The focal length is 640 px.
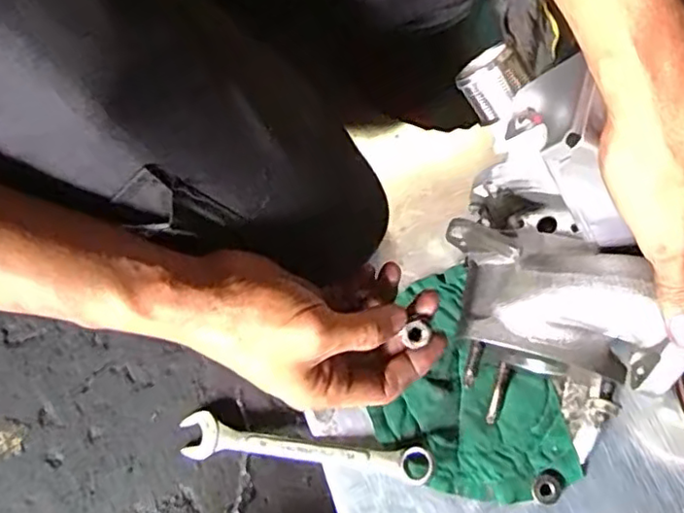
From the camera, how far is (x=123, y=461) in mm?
507

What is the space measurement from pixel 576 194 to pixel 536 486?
0.23 meters

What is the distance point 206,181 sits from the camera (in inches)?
14.10

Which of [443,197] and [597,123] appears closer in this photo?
[597,123]

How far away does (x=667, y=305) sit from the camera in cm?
31.5

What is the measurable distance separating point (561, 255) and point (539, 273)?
0.070ft

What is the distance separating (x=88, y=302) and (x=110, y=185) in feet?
0.20

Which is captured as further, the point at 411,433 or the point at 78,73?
the point at 411,433

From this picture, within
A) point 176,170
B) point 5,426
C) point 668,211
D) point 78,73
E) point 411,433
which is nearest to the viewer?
point 668,211

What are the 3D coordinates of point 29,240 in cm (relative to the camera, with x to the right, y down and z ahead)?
(-15.2, -0.8, 32.0)

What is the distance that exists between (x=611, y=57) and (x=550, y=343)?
7.22 inches

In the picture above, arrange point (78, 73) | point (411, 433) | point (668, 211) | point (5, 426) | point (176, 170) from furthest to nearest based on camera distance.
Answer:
point (5, 426) → point (411, 433) → point (176, 170) → point (78, 73) → point (668, 211)

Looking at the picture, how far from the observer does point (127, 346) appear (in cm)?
54.3

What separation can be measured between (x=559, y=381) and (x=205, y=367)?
0.28 metres

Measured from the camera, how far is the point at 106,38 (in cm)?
32.8

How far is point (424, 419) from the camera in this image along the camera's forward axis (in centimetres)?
46.8

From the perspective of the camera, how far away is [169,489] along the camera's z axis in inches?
19.67

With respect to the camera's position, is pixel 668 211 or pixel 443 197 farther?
pixel 443 197

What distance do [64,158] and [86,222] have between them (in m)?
0.03

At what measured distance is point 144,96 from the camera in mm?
338

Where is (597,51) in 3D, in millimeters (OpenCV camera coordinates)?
(103, -83, 253)

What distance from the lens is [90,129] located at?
12.44 inches

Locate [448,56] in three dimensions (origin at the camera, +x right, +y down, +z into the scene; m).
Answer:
(0.093, -0.175, 0.556)
